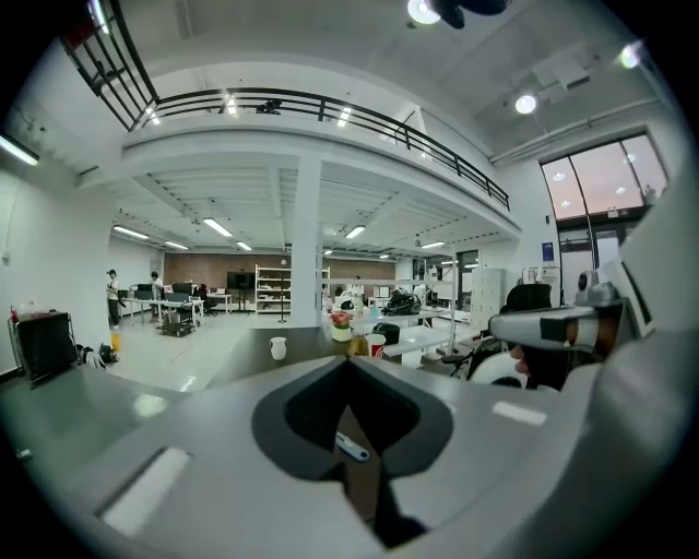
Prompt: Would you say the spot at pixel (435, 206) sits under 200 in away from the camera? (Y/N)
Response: Y

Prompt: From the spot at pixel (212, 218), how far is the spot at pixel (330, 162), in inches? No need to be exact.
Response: 90 in

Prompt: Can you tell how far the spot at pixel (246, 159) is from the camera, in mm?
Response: 1220 mm

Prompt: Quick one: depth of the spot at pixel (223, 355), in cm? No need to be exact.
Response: 230 cm

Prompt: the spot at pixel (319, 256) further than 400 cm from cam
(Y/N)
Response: N

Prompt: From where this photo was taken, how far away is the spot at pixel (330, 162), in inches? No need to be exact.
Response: 55 in

